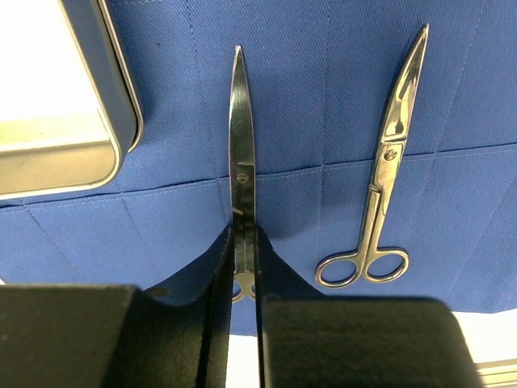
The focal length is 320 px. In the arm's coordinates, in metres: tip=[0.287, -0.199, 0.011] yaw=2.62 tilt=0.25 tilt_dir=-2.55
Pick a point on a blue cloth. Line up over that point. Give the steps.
Blue cloth: at (324, 60)
Spot straight below the gripper: (244, 232)
Gap right in the picture ≈ 0.027 m
Gap up in the picture ≈ 0.077 m
Picture right, in the arm's axes = (cos(yaw), sin(yaw)) = (cos(2.62), sin(2.62)) = (-0.867, 0.498)
Picture up, in the arm's axes = (-sin(yaw), cos(yaw)) = (-0.498, -0.867)
Move = gap right × picture right + gap up × picture up = 0.027 × (-0.867, 0.498) + 0.077 × (-0.498, -0.867) = (-0.062, -0.053) m
Goal = tip + move = (0.287, -0.199) + (-0.062, -0.053) = (0.225, -0.252) m
Distance to move = √((-0.062)² + (-0.053)²) = 0.082 m
Lined up before moving (within 0.02 m)? 0.082 ≥ 0.02, so no
